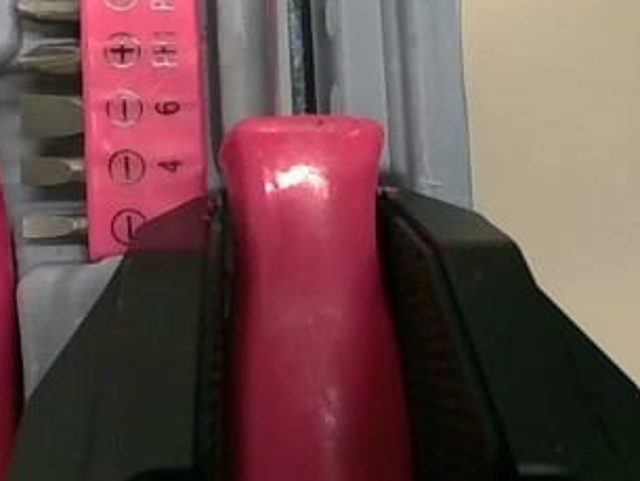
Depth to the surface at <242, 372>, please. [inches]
3.4
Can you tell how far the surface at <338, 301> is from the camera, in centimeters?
8.8
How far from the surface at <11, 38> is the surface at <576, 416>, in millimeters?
83
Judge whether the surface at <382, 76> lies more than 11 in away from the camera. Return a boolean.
False
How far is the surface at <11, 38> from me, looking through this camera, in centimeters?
10.5
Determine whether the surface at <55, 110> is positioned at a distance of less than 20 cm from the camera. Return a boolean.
True
